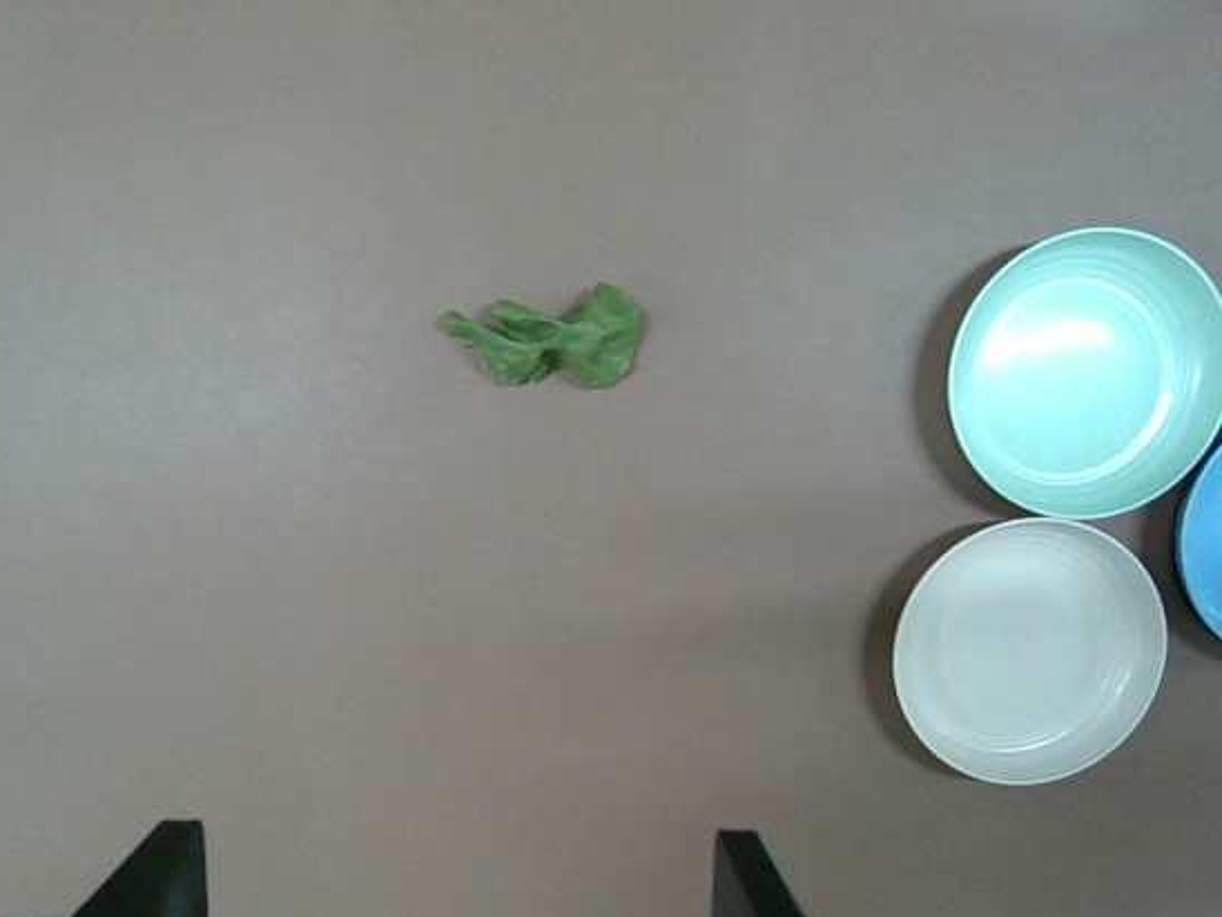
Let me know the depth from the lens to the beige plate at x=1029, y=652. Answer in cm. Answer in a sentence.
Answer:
The depth at the beige plate at x=1029, y=652 is 63.6 centimetres.
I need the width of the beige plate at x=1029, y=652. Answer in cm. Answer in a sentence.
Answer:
The beige plate at x=1029, y=652 is roughly 20.0 centimetres across.
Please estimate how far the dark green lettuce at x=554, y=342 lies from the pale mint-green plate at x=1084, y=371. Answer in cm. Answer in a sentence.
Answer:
The vector from the dark green lettuce at x=554, y=342 to the pale mint-green plate at x=1084, y=371 has a length of 37.9 centimetres.
